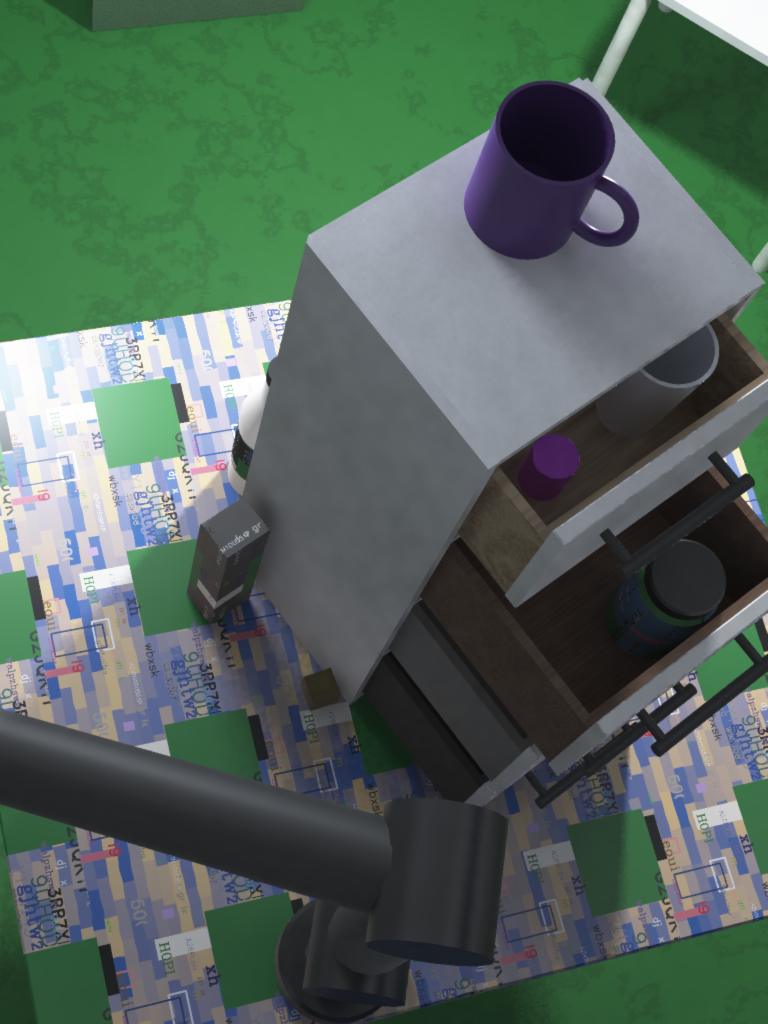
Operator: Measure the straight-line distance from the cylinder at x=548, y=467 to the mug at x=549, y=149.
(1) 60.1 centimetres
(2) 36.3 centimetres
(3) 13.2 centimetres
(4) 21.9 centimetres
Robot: (4) 21.9 centimetres
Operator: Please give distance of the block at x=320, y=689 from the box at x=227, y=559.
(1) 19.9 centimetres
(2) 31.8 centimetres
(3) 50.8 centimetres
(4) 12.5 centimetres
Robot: (1) 19.9 centimetres
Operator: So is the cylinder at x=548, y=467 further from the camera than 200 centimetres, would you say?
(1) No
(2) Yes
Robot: (1) No
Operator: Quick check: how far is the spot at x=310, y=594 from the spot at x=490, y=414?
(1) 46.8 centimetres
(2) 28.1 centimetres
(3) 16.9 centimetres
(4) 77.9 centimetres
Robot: (1) 46.8 centimetres
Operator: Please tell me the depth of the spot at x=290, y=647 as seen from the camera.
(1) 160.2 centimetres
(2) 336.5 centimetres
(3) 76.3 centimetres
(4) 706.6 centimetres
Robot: (1) 160.2 centimetres
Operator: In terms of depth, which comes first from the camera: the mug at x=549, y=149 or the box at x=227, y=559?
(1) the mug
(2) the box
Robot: (1) the mug
